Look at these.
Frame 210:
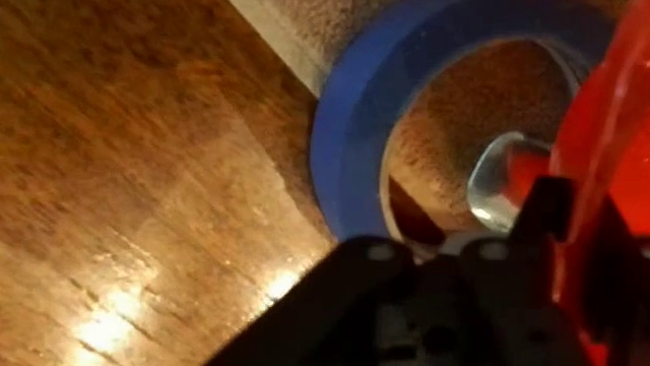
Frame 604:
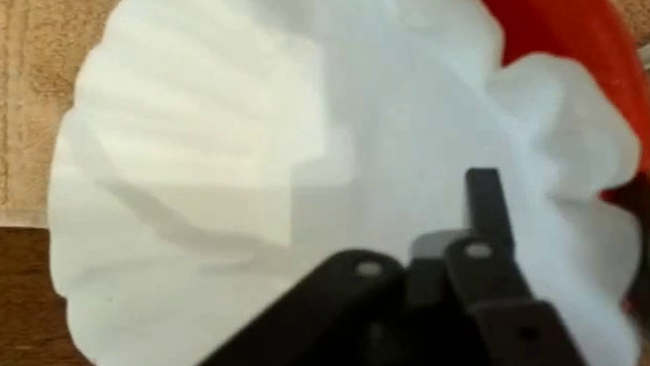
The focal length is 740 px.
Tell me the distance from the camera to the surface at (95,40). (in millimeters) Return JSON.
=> {"value_mm": 311}
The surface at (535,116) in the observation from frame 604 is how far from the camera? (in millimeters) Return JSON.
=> {"value_mm": 155}
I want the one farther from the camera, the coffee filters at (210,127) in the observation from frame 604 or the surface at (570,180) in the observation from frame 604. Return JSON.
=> {"value": "coffee filters at (210,127) in the observation from frame 604"}
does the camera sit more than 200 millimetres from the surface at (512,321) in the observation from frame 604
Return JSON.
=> {"value": false}
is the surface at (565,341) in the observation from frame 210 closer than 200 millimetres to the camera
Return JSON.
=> {"value": true}
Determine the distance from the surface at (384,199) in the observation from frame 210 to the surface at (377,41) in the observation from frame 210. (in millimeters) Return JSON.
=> {"value_mm": 44}
